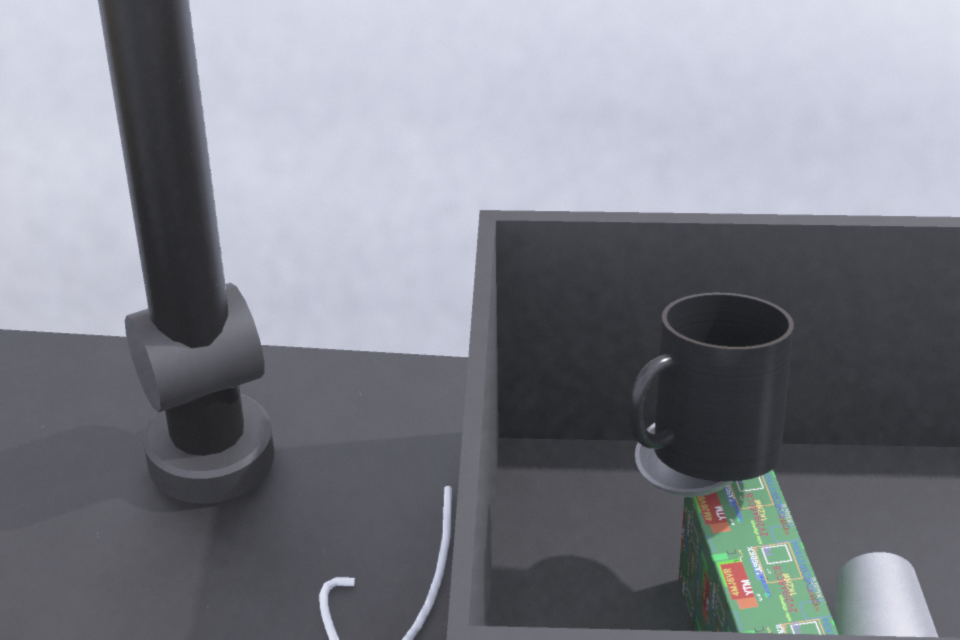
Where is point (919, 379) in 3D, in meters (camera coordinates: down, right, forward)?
(0.045, 0.333, 1.467)

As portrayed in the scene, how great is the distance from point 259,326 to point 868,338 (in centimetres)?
74.3

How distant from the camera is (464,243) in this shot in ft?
6.164

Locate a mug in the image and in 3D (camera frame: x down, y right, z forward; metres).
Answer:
(717, 387), at (0.044, 0.153, 1.250)

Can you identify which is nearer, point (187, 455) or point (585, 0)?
point (187, 455)

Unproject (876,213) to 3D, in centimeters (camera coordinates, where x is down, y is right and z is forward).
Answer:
(-9.9, 36.9, 180.2)

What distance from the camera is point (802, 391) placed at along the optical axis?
148.1 cm

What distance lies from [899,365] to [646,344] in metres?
0.191

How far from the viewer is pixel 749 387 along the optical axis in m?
1.250

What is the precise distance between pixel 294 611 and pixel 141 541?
0.457 ft

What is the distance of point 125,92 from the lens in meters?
1.260

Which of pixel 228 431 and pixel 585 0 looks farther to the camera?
pixel 585 0

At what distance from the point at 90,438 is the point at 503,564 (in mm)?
357

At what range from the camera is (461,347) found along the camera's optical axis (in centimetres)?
196.8

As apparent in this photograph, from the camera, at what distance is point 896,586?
131.2 cm

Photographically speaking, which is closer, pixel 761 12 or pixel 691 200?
pixel 761 12

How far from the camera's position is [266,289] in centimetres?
194.5

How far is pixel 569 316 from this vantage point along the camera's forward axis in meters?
1.443
